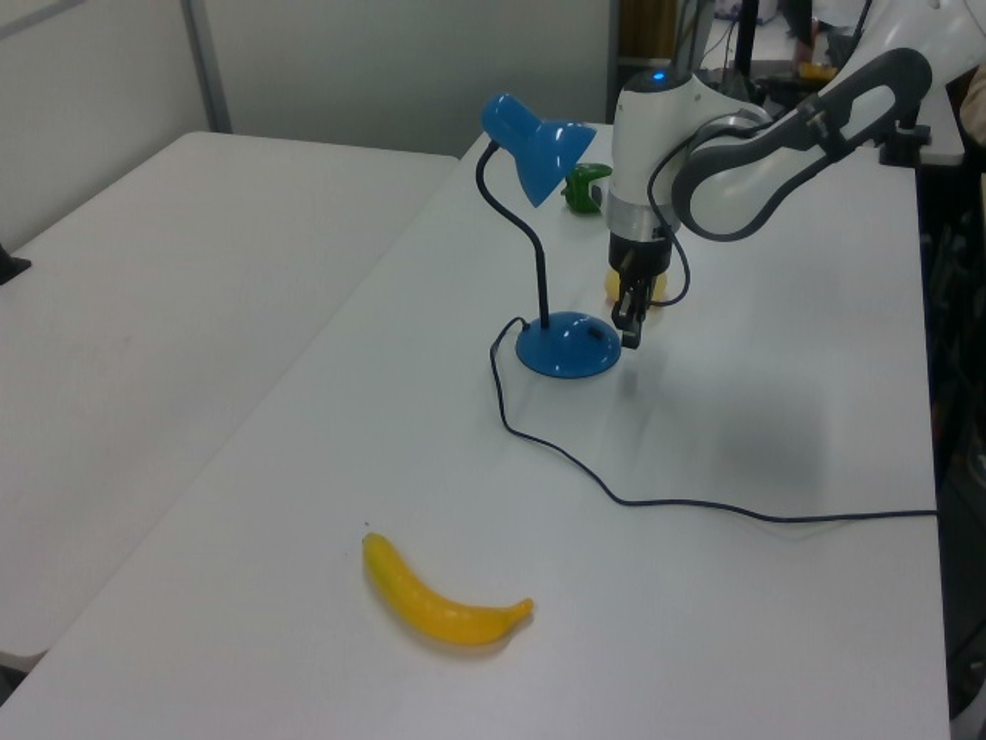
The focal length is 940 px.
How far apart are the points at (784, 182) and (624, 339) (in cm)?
34.3
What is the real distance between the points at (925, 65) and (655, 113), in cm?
25.5
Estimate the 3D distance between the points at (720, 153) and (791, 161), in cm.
6.7
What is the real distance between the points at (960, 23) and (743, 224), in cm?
25.2
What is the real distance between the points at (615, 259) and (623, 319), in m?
0.072
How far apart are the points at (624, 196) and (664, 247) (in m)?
0.086
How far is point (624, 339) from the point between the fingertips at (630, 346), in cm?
2.4
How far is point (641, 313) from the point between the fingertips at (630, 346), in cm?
6.9
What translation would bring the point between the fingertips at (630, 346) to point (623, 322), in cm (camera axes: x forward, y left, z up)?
-7.8, 2.1, 2.6
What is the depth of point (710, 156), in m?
0.916
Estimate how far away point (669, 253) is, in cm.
110.5
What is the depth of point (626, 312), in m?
1.117
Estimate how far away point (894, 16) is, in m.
0.851
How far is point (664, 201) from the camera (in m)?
1.036
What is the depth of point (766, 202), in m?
0.918
